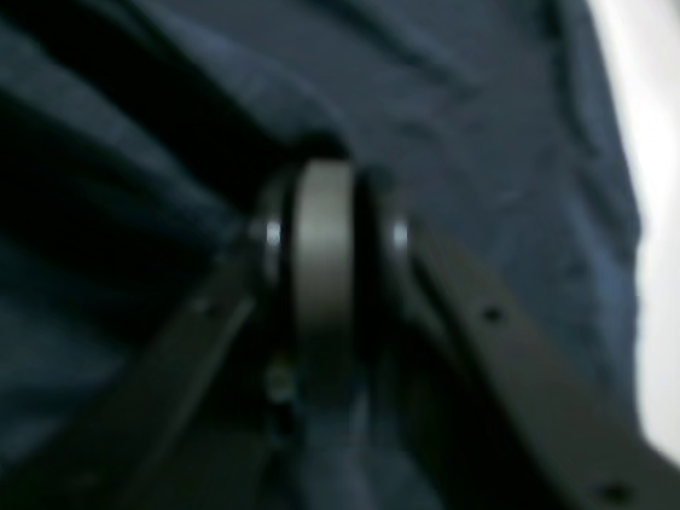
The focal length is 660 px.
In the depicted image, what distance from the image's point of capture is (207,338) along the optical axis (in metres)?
0.080

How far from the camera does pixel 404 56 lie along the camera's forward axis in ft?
0.872

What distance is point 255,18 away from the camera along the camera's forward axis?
216mm

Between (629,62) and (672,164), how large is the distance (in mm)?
89

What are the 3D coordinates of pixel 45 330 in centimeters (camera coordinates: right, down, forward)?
(-6.2, 1.6, 14.1)

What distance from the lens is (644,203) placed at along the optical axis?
0.436 m

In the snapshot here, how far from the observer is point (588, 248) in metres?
0.355

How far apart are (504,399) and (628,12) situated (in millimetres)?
476

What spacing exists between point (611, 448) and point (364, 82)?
20.7 centimetres

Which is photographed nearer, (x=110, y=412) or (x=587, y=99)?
(x=110, y=412)

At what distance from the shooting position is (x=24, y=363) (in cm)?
13.7

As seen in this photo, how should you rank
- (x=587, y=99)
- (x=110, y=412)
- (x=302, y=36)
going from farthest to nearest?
1. (x=587, y=99)
2. (x=302, y=36)
3. (x=110, y=412)

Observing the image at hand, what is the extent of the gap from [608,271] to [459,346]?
12.65 inches

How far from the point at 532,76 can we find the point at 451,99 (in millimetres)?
79

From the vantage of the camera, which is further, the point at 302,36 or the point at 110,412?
the point at 302,36

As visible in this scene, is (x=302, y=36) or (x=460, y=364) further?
(x=302, y=36)

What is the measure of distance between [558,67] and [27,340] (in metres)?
0.313

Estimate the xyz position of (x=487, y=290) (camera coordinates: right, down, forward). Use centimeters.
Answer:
(1.9, 0.5, 8.6)

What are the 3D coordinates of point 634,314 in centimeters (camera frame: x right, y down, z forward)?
(17.4, 3.5, 38.7)

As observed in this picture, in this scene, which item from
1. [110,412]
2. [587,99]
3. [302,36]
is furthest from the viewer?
[587,99]

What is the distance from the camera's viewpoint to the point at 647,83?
0.471 m

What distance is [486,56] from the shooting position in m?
0.311

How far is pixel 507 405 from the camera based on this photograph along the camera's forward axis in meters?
0.066
